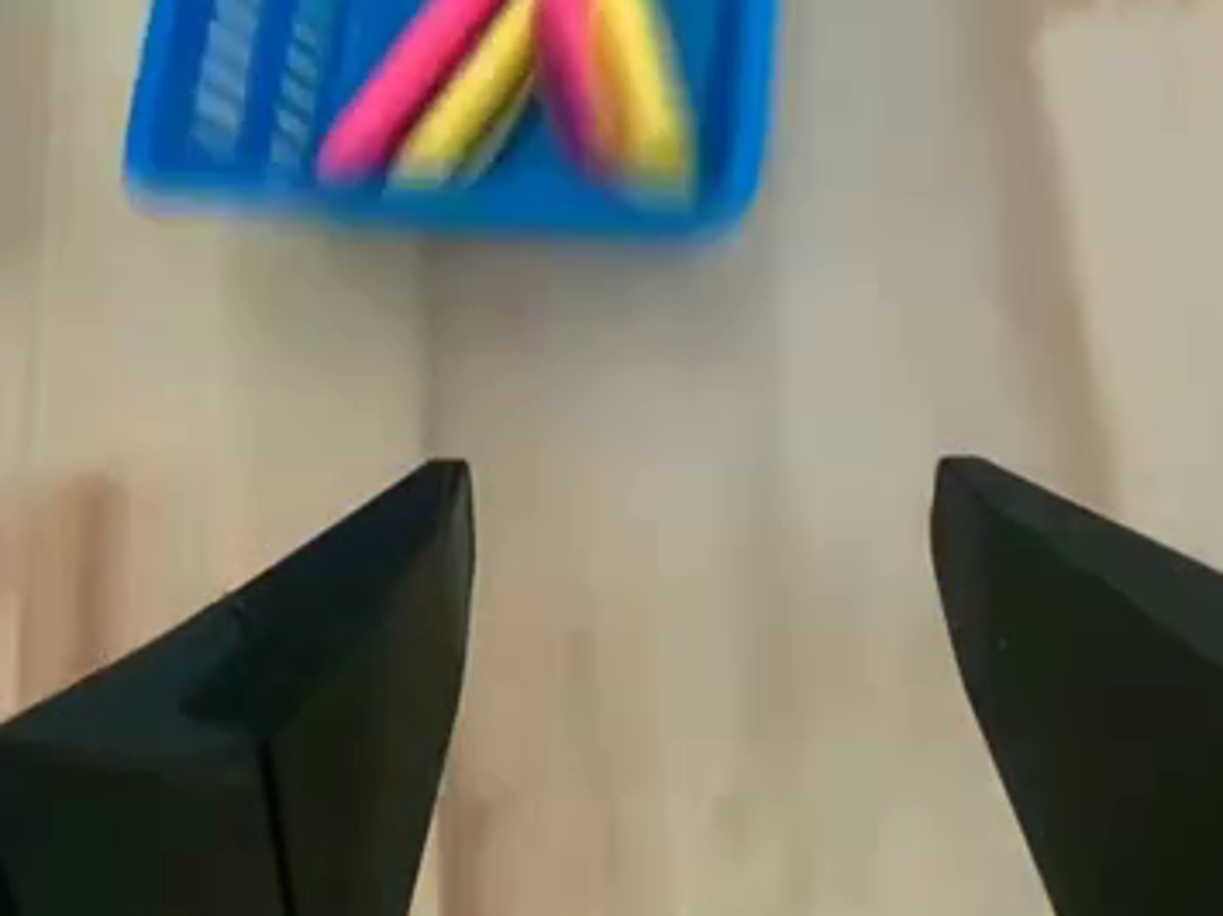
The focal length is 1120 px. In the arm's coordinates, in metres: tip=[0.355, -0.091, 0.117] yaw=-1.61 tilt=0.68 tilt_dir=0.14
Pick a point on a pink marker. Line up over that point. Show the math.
Pink marker: at (422, 56)
Where the gripper would land: (750, 602)
Gap right in the picture ~ -0.065 m
Gap up in the picture ~ 0.114 m
Picture right, in the arm's axes = (cos(yaw), sin(yaw)) = (cos(-1.61), sin(-1.61)) = (-0.039, -0.999)
Picture up, in the arm's axes = (-sin(yaw), cos(yaw)) = (0.999, -0.039)
Move = gap right * picture right + gap up * picture up = -0.065 * (-0.039, -0.999) + 0.114 * (0.999, -0.039) = (0.116, 0.060) m
Target = tip + move = (0.355, -0.091) + (0.116, 0.060) = (0.471, -0.031) m
Distance to move = sqrt(0.116**2 + 0.060**2) = 0.131 m
Already lined up (within 0.02 m)? 0.131 >= 0.02, so no
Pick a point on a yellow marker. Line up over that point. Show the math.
Yellow marker: at (453, 142)
Where the gripper would land: (750, 602)
Gap right in the picture ~ -0.059 m
Gap up in the picture ~ 0.096 m
Picture right, in the arm's axes = (cos(yaw), sin(yaw)) = (cos(-1.61), sin(-1.61)) = (-0.039, -0.999)
Picture up, in the arm's axes = (-sin(yaw), cos(yaw)) = (0.999, -0.039)
Move = gap right * picture right + gap up * picture up = -0.059 * (-0.039, -0.999) + 0.096 * (0.999, -0.039) = (0.098, 0.055) m
Target = tip + move = (0.355, -0.091) + (0.098, 0.055) = (0.453, -0.036) m
Distance to move = sqrt(0.098**2 + 0.055**2) = 0.112 m
Already lined up (within 0.02 m)? 0.112 >= 0.02, so no
